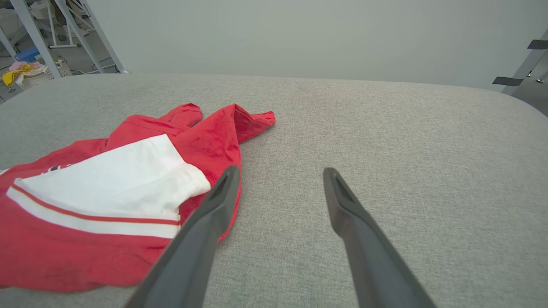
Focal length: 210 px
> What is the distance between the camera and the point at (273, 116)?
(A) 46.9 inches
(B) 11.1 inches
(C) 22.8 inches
(B) 11.1 inches
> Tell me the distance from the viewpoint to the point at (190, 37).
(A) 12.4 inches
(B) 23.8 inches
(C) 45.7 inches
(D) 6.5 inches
(B) 23.8 inches
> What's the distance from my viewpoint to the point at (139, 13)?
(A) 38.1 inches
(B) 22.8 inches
(B) 22.8 inches
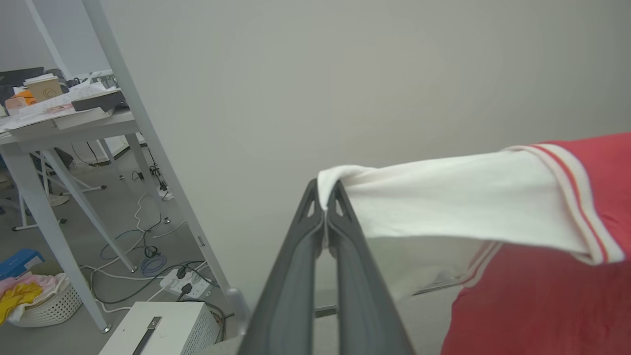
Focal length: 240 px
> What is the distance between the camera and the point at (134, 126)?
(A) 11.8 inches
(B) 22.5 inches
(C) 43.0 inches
(B) 22.5 inches
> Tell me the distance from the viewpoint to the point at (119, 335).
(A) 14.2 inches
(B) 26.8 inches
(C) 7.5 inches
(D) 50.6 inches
(B) 26.8 inches
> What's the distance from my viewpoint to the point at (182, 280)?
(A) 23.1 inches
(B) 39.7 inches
(B) 39.7 inches
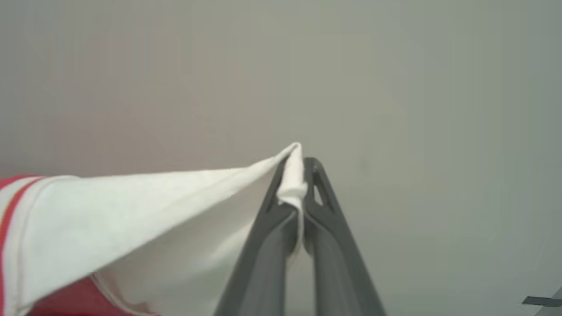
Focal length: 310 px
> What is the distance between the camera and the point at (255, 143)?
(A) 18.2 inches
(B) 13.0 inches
(B) 13.0 inches
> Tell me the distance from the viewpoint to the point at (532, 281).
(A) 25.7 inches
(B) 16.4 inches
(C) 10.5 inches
(B) 16.4 inches
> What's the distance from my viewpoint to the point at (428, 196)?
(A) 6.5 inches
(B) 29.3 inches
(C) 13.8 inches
(C) 13.8 inches
